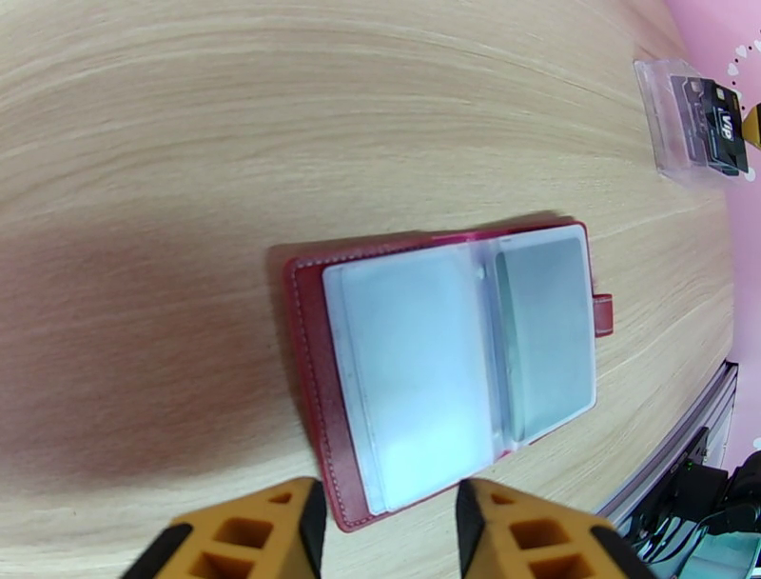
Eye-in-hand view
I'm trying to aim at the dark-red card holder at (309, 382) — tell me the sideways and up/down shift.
Just 2.6 cm left and 0.3 cm up.
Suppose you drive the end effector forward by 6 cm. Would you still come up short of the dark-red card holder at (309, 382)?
no
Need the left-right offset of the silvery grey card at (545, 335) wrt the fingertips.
It's 7.0 cm right.
